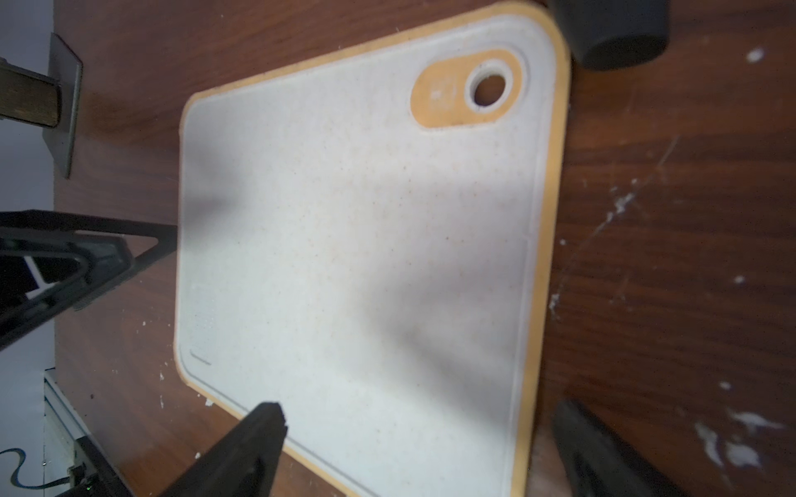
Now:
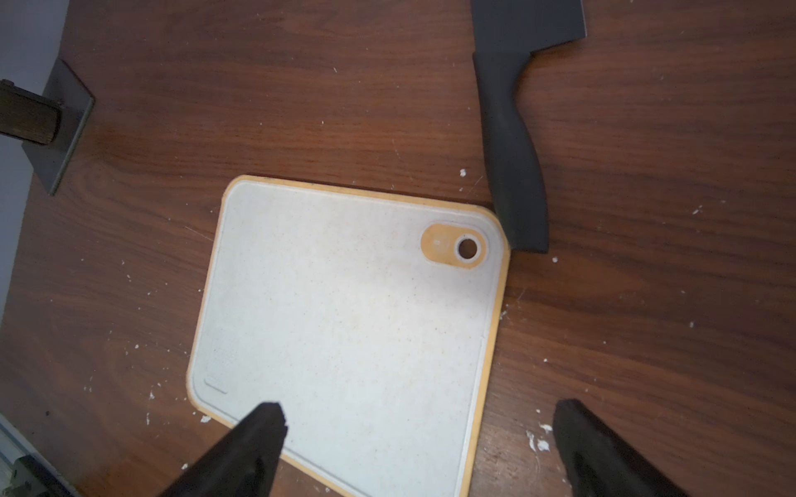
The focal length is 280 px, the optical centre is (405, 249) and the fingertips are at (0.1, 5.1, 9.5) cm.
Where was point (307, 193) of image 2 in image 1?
[260, 89]
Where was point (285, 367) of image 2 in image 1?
[262, 326]
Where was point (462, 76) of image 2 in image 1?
out of view
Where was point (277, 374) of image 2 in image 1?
[256, 336]
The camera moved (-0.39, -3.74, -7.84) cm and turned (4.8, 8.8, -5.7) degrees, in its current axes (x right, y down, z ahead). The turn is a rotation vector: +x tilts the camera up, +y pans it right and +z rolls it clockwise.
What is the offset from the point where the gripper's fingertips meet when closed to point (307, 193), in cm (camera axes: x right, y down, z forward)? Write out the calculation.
Same point in image 1: (260, 89)
Lens distortion: small
With the camera's turn undone = (260, 89) rotated by (-4.8, -8.8, 5.7) degrees = (226, 90)
Disparity in y = 90 − 193 = -103 px
Pixels from centre = 90 − 249 = -159 px
Depth = (focal length × move down − pixels from centre × move ahead) / disparity = (280 × (-3.74) − (-159) × (-7.84)) / (-103) = (-1047.2 − 1246.56) / (-103) = -2293.76 / (-103) = 22.3 cm
Right of the camera ≈ -7.9 cm
Down from the camera ≈ -4.2 cm
From the fingertips = (right, down, depth) − fingertips = (-7.9, -4.2, 22.3) − (0.1, 5.1, 9.5) = (-8.0, -9.3, 12.8) cm
Is that point where the fingertips would close? no
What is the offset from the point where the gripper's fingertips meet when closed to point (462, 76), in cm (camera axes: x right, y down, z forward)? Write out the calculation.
Same point in image 1: out of view, so can't triangulate
Depth by eye ≈ 19.8 cm
Right of the camera ≈ 4.0 cm
Down from the camera ≈ -11.4 cm
From the fingertips = (right, down, depth) − fingertips = (4.0, -11.4, 19.8) − (0.1, 5.1, 9.5) = (3.9, -16.5, 10.3) cm
Is that point where the fingertips would close? no
